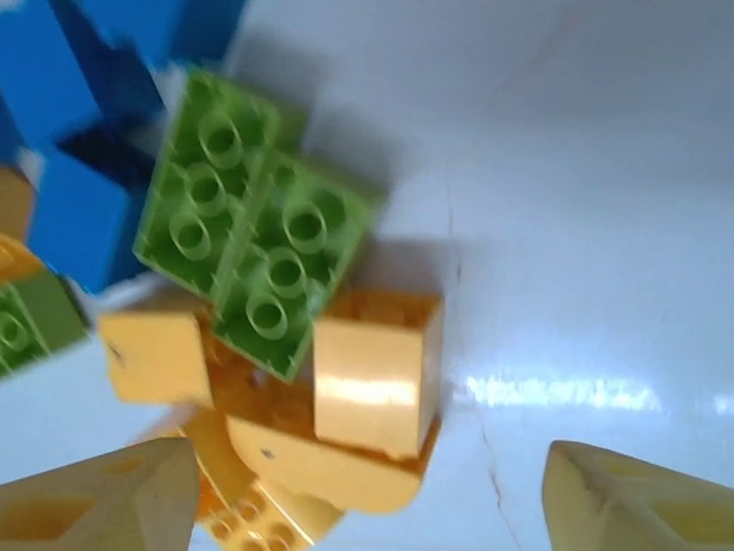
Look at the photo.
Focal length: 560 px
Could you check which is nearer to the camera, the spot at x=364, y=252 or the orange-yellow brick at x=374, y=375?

The orange-yellow brick at x=374, y=375, by the look of it.

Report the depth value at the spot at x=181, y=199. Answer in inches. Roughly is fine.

Depth: 7in.

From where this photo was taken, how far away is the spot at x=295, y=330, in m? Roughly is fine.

It's roughly 0.17m from the lens.

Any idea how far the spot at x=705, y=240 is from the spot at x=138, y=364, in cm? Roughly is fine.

I'd say 17cm.

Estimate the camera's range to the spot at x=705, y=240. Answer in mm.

Roughly 149mm from the viewpoint.

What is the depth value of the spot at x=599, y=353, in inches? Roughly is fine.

Around 7in.

